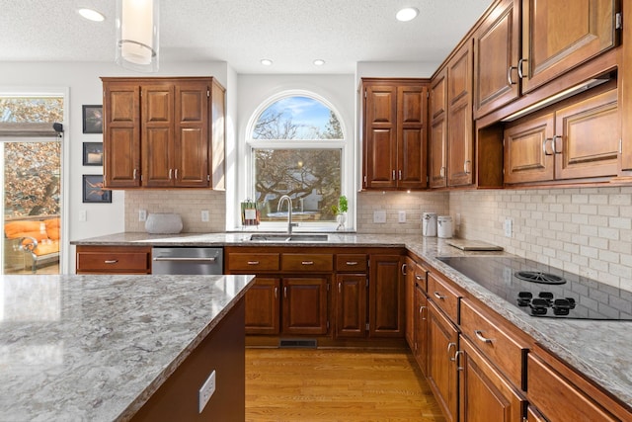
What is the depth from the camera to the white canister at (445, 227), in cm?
328.3
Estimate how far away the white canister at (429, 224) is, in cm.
338.7
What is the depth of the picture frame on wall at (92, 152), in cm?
370.8
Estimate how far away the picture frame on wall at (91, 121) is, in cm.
369.5
